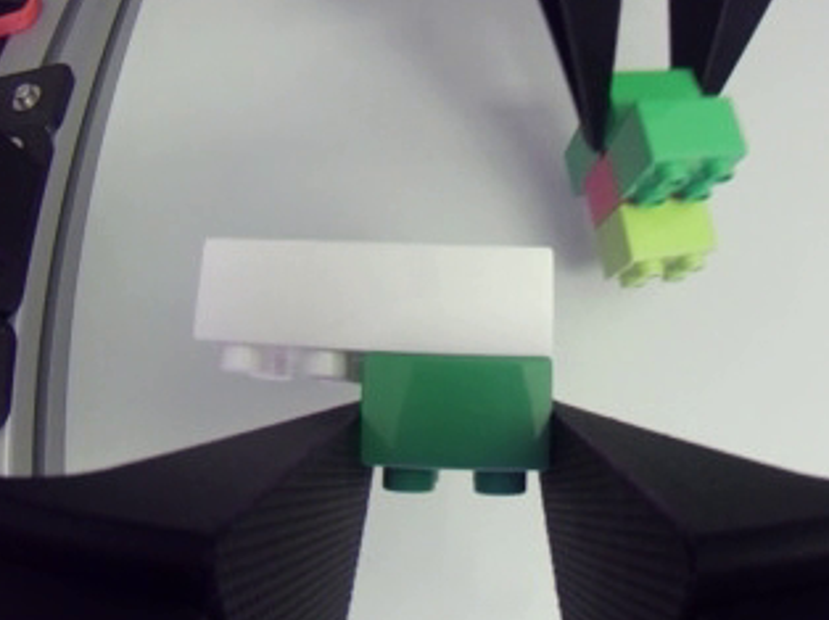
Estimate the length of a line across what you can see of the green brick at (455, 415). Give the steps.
Actual size ≈ 1.9 cm
Edges: (454, 467), (457, 356)
Size in the image = √((457 − 454)² + (467 − 356)²) = 111 px
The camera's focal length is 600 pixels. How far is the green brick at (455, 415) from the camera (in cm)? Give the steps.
Distance from the camera = focal length × actual size / size in the image = 600 × 1.9 / 111 = 10.3 cm
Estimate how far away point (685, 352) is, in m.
0.231
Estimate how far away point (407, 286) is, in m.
0.105
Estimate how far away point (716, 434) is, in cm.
21.5
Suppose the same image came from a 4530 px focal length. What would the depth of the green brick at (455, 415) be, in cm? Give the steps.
Distance from the camera = focal length × actual size / size in the image = 4530 × 1.9 / 111 = 77.5 cm
